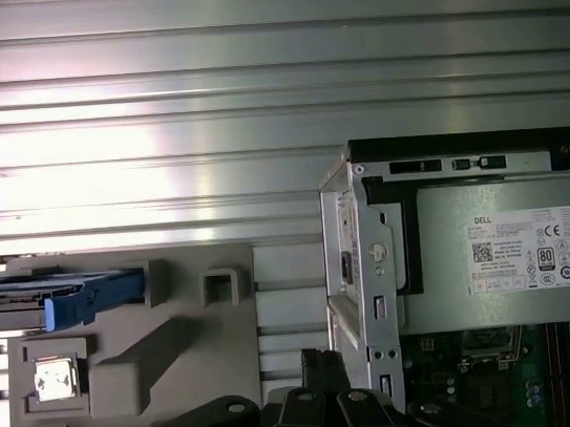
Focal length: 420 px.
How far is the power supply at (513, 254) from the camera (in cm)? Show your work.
Real size ≈ 7.5 cm
Edge pixels: (507, 181), (520, 324)
Size in pixels = √((520 - 507)² + (324 - 181)²) = 144 px
Depth = focal length · real size / size in pixels = 420 · 7.5 / 144 = 21.9 cm
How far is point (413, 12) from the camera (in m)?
0.39
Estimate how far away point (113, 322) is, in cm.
36.1
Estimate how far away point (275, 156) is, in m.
0.38
